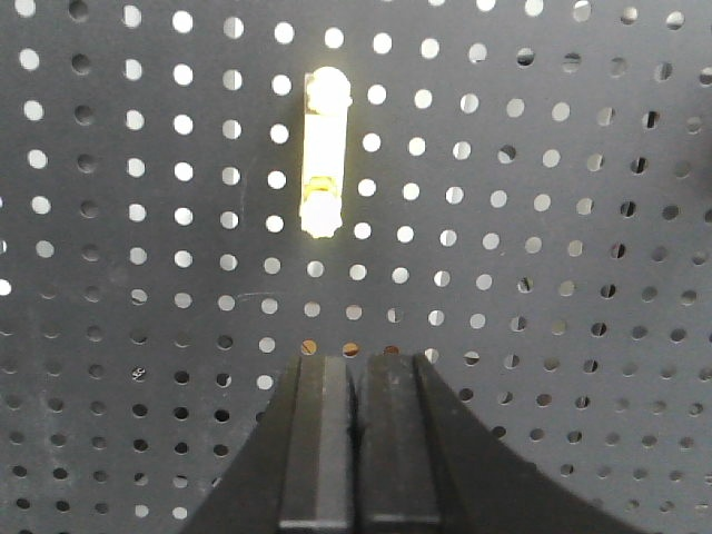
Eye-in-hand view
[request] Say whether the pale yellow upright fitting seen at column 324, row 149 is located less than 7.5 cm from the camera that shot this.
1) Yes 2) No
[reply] 2
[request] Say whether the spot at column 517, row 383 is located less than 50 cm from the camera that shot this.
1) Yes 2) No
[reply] 1
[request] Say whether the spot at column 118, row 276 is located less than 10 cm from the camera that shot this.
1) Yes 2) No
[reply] 2
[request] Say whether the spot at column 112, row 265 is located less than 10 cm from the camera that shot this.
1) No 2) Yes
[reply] 1
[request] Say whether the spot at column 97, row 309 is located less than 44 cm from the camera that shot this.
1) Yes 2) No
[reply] 1
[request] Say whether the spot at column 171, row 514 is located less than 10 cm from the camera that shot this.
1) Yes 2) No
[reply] 2
